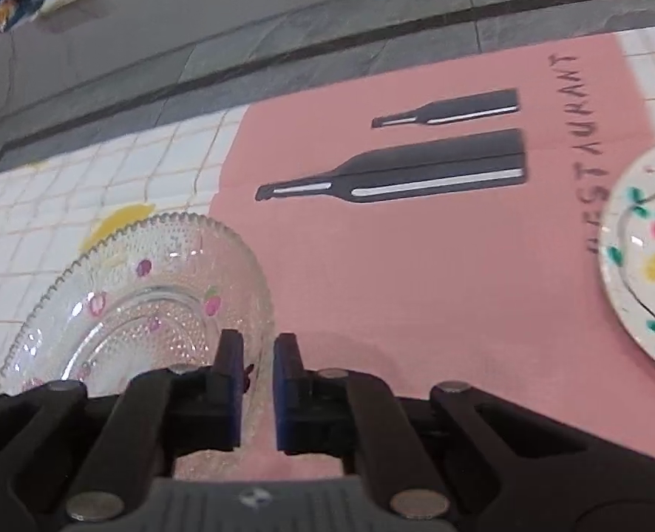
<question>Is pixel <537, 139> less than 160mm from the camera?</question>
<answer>Nope.</answer>
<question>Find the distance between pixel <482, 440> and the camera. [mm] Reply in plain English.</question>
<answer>Pixel <482, 440> is at a depth of 75mm.</answer>
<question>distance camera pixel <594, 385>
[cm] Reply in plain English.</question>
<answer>In camera coordinates, pixel <594, 385> has a depth of 22.0cm.</answer>
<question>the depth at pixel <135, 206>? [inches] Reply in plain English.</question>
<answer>The distance between the lens and pixel <135, 206> is 16.5in.</answer>
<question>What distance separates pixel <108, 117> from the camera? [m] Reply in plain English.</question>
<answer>The camera is separated from pixel <108, 117> by 1.438m.</answer>
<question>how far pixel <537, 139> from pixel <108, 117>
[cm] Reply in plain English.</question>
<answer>Between pixel <537, 139> and pixel <108, 117>, the distance is 139.6cm.</answer>
